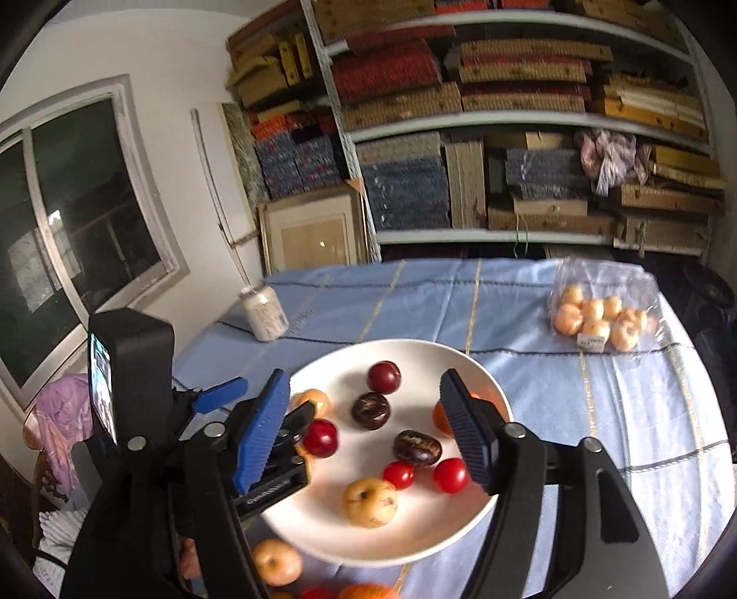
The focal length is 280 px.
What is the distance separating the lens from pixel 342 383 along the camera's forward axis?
33.5cm

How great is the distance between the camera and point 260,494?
113mm

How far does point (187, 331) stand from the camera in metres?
1.213

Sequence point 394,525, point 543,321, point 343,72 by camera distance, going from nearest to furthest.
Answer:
1. point 394,525
2. point 543,321
3. point 343,72

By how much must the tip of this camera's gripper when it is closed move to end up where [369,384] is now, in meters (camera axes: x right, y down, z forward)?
(0.004, 0.051, 0.169)

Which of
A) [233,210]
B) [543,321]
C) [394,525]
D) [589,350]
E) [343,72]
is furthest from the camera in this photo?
[233,210]

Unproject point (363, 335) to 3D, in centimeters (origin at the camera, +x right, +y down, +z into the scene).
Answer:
(-0.1, 4.9, 42.5)

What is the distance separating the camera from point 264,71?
109.1 cm

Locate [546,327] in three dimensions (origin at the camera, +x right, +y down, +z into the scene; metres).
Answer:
(0.252, 0.034, 0.332)

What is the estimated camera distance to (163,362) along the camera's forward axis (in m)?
0.092

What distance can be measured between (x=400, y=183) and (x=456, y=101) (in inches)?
18.49

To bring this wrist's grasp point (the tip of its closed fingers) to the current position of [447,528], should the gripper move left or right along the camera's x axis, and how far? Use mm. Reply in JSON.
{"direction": "right", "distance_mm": 61}

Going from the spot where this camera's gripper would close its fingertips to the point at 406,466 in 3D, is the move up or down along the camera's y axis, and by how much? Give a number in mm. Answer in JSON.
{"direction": "down", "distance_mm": 100}

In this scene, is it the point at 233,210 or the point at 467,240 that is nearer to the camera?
the point at 467,240

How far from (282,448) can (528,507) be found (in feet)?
0.442

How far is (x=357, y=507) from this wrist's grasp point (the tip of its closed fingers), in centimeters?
12.5

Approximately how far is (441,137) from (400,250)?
24.01 inches

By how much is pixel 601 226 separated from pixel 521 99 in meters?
0.633

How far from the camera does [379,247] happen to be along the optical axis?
4.731 feet

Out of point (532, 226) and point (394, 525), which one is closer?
point (394, 525)

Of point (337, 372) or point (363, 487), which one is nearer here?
point (363, 487)

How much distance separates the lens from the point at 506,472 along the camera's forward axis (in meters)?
0.062

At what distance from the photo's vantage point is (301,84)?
1.144m

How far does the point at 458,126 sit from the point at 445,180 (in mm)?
275

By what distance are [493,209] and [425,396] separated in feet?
3.596

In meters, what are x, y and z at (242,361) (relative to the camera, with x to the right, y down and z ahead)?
(-0.201, 0.097, 0.432)

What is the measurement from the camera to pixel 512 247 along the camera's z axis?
3.731ft
